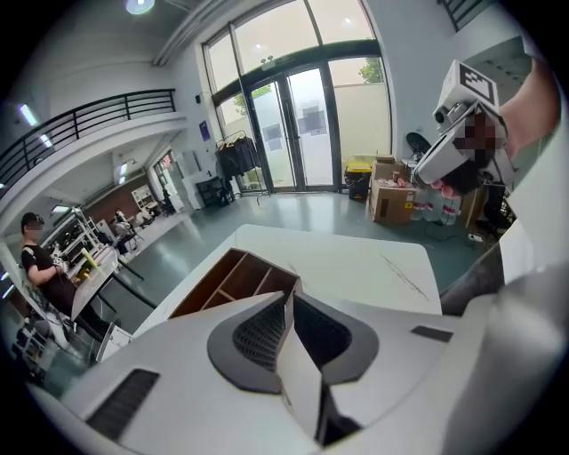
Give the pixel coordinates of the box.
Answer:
(234, 279)

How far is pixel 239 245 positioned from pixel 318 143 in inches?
98.78

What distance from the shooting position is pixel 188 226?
111.18 inches

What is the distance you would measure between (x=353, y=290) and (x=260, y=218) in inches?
86.16

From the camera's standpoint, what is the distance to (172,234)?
2680 millimetres

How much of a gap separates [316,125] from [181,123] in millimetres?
3383

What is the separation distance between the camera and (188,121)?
2.46m

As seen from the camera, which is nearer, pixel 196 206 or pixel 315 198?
pixel 315 198

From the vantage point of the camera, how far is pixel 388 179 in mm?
1585

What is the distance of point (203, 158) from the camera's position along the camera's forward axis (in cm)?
299.0

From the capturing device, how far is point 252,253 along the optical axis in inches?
10.50

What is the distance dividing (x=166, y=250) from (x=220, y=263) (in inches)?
115.88

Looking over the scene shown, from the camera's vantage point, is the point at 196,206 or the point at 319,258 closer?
the point at 319,258

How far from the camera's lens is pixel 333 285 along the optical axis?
290 mm

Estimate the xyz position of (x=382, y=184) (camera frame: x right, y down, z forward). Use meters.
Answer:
(1.217, -0.531, 1.456)

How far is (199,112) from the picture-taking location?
2.25m

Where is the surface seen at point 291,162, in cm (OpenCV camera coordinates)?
(9.5, -133.6, 264.3)
